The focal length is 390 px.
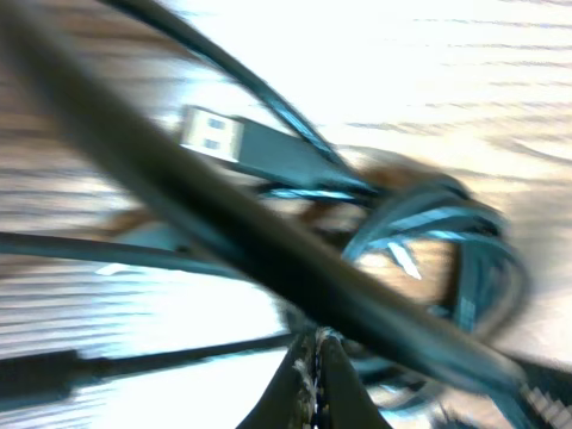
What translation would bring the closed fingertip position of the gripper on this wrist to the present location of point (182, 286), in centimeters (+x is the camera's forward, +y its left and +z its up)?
(3.6, 4.1, 1.0)

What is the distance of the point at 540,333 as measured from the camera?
218mm

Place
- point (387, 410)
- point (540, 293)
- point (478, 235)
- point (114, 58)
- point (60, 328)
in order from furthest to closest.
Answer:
point (540, 293) → point (387, 410) → point (478, 235) → point (60, 328) → point (114, 58)

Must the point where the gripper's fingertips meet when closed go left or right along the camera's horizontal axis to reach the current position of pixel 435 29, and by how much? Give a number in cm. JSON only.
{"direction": "right", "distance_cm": 4.1}

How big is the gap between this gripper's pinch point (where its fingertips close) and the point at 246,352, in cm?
6.3

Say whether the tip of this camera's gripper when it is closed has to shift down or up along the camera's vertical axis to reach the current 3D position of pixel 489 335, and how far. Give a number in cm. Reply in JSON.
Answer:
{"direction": "down", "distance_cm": 3.0}

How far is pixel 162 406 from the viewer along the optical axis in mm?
149

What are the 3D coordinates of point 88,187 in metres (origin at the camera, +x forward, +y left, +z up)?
(0.110, 0.053, 0.007)

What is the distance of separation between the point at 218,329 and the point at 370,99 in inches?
3.78

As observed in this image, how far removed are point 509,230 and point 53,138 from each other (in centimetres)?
18.0

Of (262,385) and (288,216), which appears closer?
(288,216)

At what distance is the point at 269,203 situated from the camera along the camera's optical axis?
127 mm

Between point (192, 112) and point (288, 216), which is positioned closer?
point (192, 112)

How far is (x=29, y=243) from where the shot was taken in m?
0.111

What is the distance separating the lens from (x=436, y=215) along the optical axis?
131 millimetres

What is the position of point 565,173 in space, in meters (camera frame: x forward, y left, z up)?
(0.169, -0.131, 0.019)

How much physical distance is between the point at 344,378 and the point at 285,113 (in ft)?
0.256

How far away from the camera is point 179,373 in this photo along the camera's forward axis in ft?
0.475

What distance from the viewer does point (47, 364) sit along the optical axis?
0.126 metres

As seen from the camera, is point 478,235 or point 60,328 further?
point 478,235

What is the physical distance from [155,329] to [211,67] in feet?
0.283

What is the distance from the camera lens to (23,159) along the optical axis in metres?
0.103

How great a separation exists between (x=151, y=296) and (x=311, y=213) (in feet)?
0.191

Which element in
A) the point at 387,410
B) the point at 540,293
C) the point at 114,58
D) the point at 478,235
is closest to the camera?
the point at 114,58

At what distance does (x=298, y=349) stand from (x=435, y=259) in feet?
0.332

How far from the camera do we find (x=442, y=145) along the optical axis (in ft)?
0.463

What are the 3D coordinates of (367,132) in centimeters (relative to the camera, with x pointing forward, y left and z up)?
(13.0, -2.8, 2.8)
